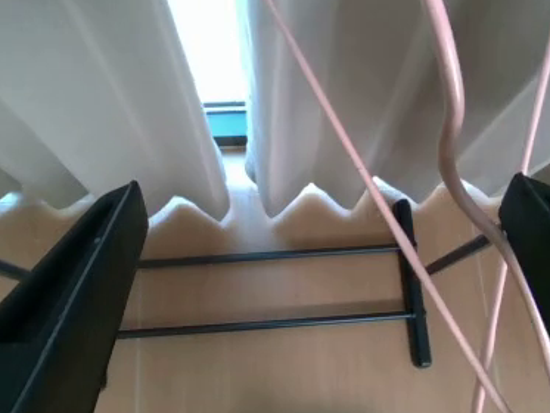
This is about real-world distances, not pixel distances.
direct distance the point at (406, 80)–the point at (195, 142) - 35 cm
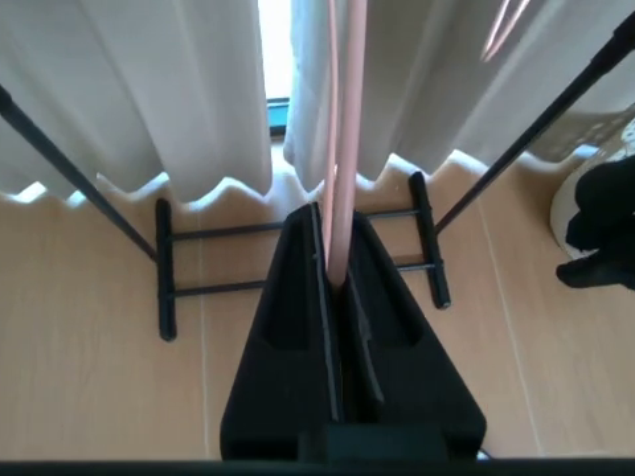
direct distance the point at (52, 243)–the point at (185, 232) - 38 cm
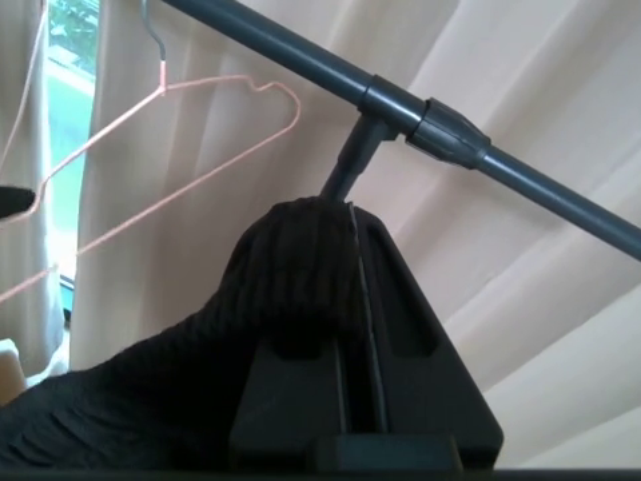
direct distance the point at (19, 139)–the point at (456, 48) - 57 cm
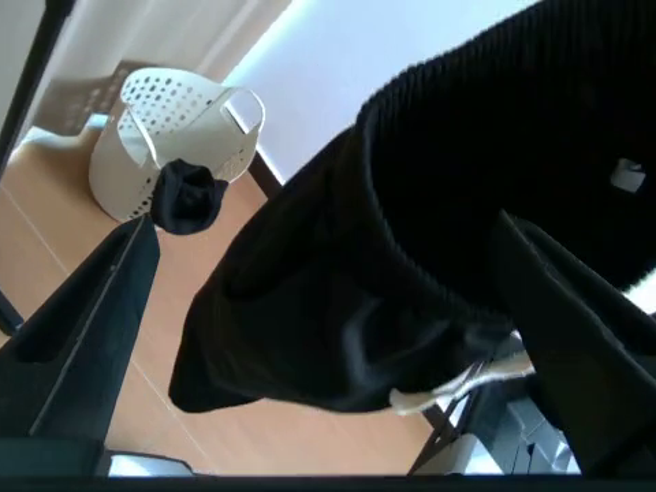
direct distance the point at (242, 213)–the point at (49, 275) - 69 cm
